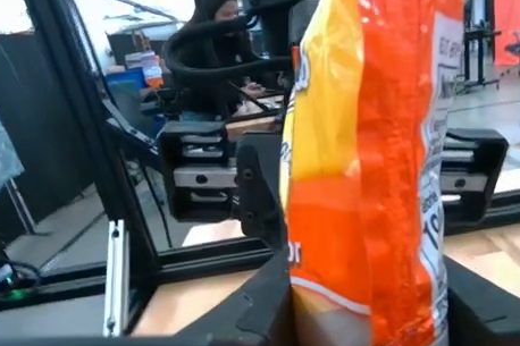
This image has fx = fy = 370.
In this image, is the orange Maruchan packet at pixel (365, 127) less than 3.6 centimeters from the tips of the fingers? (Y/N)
N

